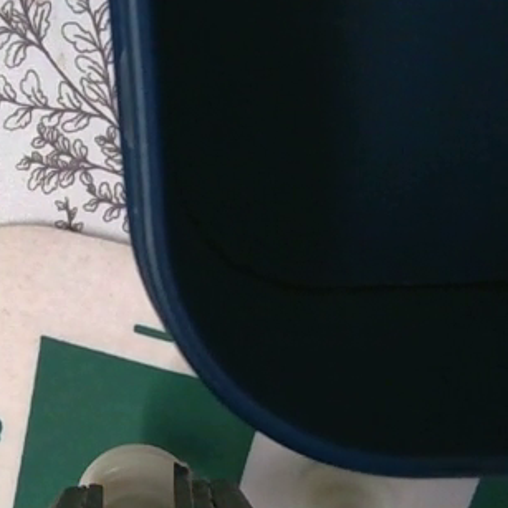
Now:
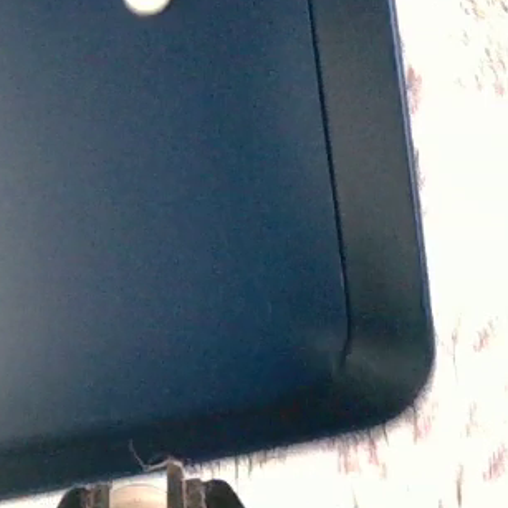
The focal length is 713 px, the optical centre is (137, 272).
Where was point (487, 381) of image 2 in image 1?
out of view
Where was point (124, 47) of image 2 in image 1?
out of view
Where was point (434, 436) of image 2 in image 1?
out of view
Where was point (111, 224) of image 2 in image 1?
out of view
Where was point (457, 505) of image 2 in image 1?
out of view
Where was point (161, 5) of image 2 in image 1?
out of view
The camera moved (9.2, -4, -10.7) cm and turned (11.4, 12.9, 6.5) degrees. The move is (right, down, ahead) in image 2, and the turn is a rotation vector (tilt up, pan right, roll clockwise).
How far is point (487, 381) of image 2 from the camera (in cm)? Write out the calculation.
Match in image 1: out of view, so can't triangulate
Depth ≈ 24.4 cm
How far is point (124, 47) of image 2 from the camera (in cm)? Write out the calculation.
Match in image 1: out of view, so can't triangulate
Depth ≈ 22.0 cm
